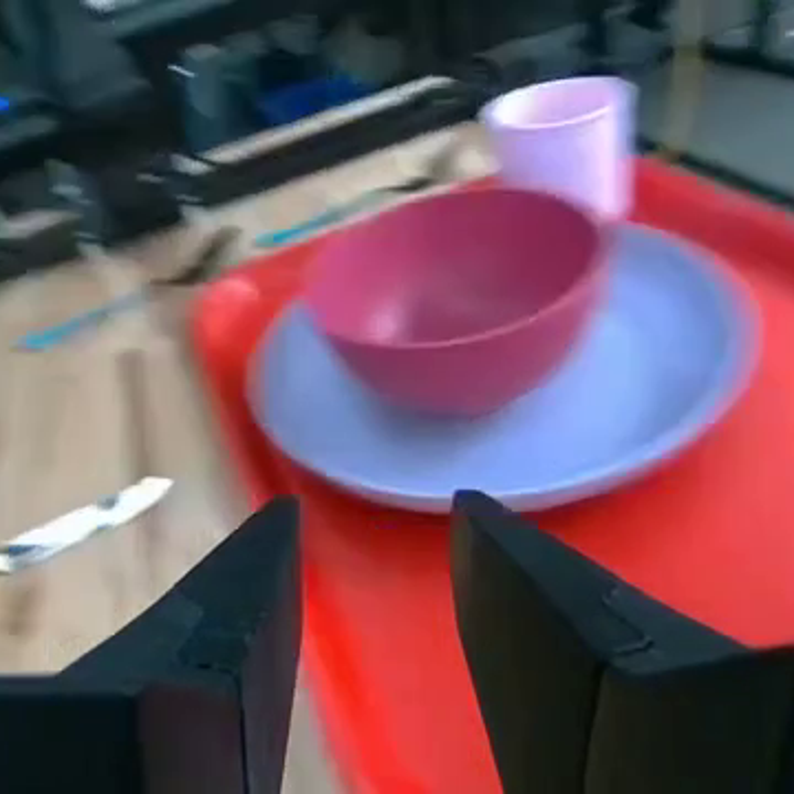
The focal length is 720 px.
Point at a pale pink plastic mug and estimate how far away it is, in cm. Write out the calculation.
Pixel: (587, 157)
Endpoints: (495, 149), (631, 149)
Size in the image = 631 - 495 = 136 px
Actual size ≈ 8.7 cm
Distance = focal length * actual size / size in the image = 720 * 8.7 / 136 = 46.1 cm
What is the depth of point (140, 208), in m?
0.71
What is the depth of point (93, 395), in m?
0.51
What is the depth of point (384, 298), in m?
0.41
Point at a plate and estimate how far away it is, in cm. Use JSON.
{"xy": [647, 384], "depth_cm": 36.5}
